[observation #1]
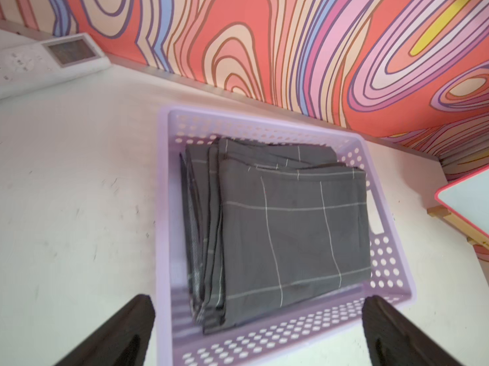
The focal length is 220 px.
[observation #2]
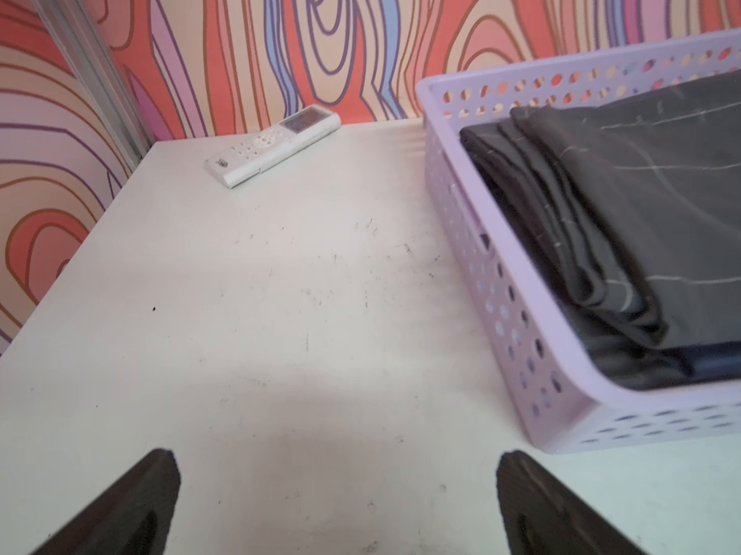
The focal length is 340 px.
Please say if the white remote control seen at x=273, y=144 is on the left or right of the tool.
left
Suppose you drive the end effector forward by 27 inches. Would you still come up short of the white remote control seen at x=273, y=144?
No.
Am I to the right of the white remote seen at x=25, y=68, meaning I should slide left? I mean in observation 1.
Yes.
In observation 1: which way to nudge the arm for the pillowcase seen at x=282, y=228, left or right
right
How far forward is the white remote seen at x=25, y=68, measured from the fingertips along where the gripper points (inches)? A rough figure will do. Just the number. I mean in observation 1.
9
